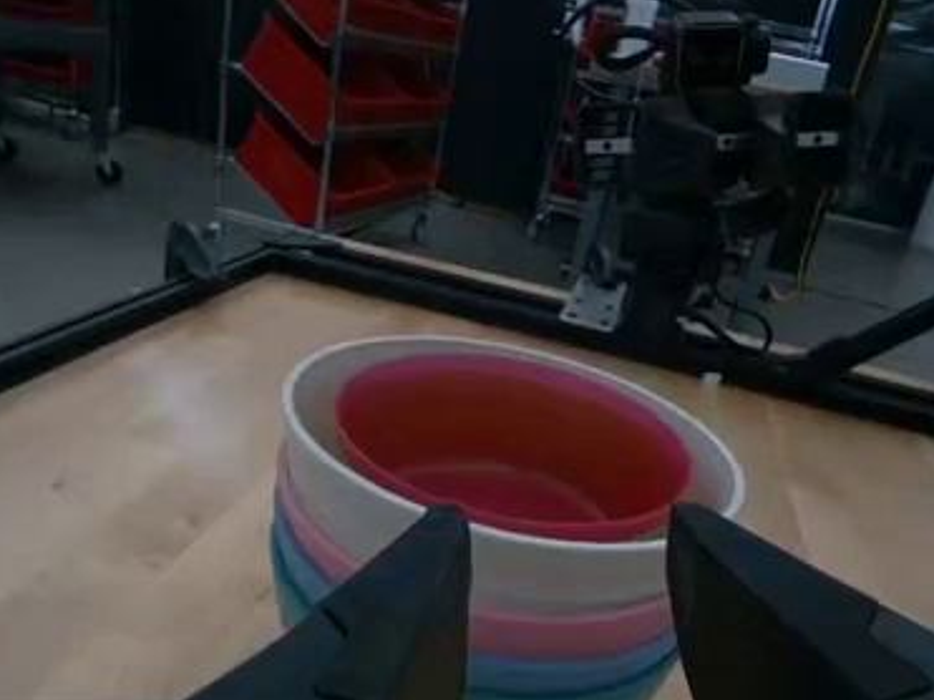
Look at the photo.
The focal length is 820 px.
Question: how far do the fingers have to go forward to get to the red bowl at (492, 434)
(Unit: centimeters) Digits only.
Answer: 20.2

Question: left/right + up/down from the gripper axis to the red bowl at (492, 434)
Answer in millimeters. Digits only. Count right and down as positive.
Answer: -15, 67

